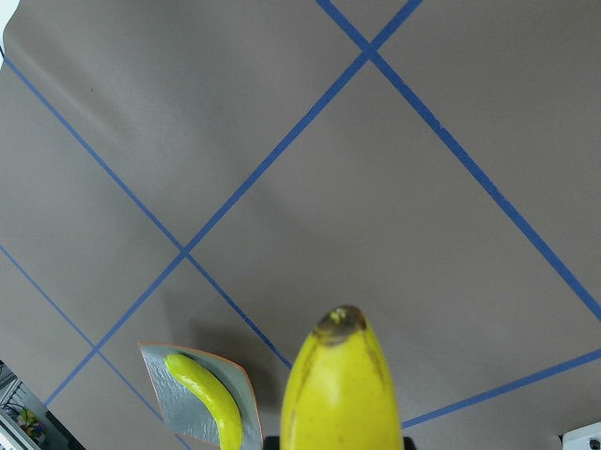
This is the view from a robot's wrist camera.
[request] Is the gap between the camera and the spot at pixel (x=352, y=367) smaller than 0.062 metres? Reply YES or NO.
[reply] NO
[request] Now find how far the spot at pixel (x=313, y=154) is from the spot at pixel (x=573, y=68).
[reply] 26.1 centimetres
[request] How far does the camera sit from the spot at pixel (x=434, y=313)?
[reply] 52.3 centimetres
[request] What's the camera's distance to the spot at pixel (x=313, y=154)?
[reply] 50.2 centimetres
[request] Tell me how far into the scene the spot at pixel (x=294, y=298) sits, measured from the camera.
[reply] 60.8 centimetres
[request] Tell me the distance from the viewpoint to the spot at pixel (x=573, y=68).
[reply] 36.7 centimetres
